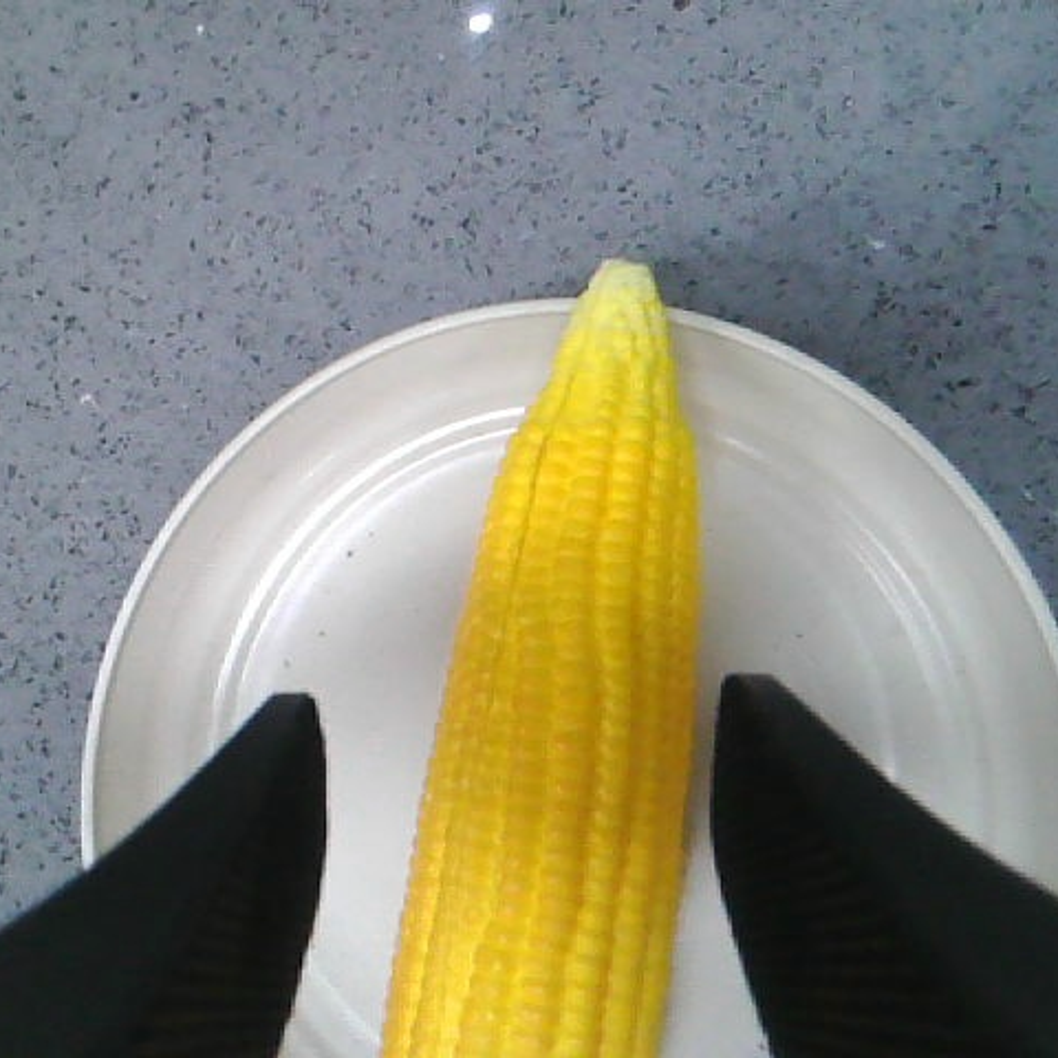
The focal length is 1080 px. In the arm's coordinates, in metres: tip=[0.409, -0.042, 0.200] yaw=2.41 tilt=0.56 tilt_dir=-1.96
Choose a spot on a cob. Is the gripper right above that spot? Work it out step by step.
Cob: at (549, 838)
Where the gripper would land: (578, 731)
Offset right in the image ≈ -0.005 m
Offset up in the image ≈ -0.017 m
Image right, in the arm's axes = (cos(yaw), sin(yaw)) = (cos(2.41), sin(2.41)) = (-0.744, 0.668)
Image up, in the arm's axes = (-sin(yaw), cos(yaw)) = (-0.668, -0.744)
Move = offset right × image right + offset up × image up = -0.005 × (-0.744, 0.668) + (-0.017) × (-0.668, -0.744) = (0.015, 0.009) m
Target = tip + move = (0.409, -0.042) + (0.015, 0.009) = (0.424, -0.033) m
Length of the move = √(0.015² + 0.009²) = 0.017 m
Lined up (within 0.02 m)? 0.017 < 0.02, so yes
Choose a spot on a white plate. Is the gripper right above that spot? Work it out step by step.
White plate: at (309, 567)
Where the gripper would land: (578, 731)
Offset right in the image ≈ -0.067 m
Offset up in the image ≈ 0.031 m
Image right, in the arm's axes = (cos(yaw), sin(yaw)) = (cos(2.41), sin(2.41)) = (-0.744, 0.668)
Image up, in the arm's axes = (-sin(yaw), cos(yaw)) = (-0.668, -0.744)
Move = offset right × image right + offset up × image up = -0.067 × (-0.744, 0.668) + 0.031 × (-0.668, -0.744) = (0.029, -0.068) m
Target = tip + move = (0.409, -0.042) + (0.029, -0.068) = (0.438, -0.110) m
Length of the move = √(0.029² + (-0.068)²) = 0.074 m
Lined up (within 0.02 m)? 0.074 ≥ 0.02, so no
